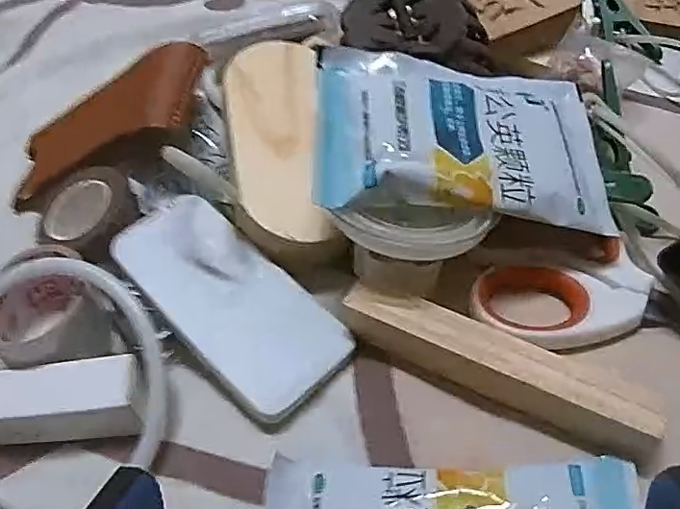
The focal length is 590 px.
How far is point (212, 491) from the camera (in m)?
0.153
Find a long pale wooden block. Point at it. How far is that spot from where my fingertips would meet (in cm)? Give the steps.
Where the fingertips would meet: at (397, 462), depth ≈ 13.1 cm
Long pale wooden block: at (562, 392), depth ≈ 14.9 cm
Ahead = object depth - fingertip depth = 14.9 - 13.1 = 1.8 cm
Right of the fingertips ≈ 4.3 cm
Down from the fingertips ≈ -1.3 cm
Distance = sqrt(ahead^2 + right^2 + down^2) = sqrt(1.8^2 + 4.3^2 + (-1.3)^2) = 4.8 cm
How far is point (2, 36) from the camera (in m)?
0.300
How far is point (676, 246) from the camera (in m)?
0.166
